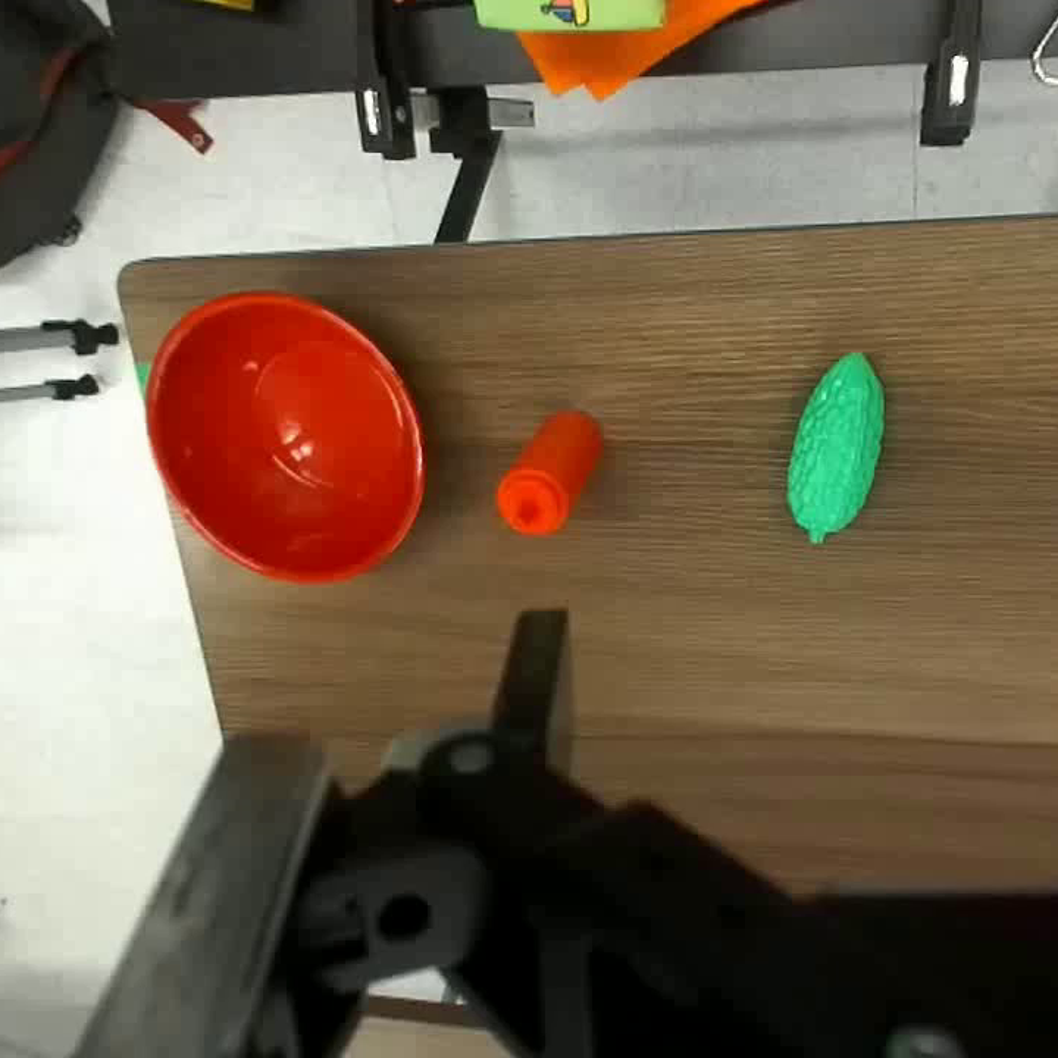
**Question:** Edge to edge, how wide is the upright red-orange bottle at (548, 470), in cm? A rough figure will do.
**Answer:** 4 cm.

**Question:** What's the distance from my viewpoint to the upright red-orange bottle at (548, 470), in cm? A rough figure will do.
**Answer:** 52 cm.

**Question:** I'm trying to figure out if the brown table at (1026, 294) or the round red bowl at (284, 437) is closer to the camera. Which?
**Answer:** The brown table.

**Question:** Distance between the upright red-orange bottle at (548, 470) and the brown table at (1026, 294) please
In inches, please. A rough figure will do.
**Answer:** 10 in.

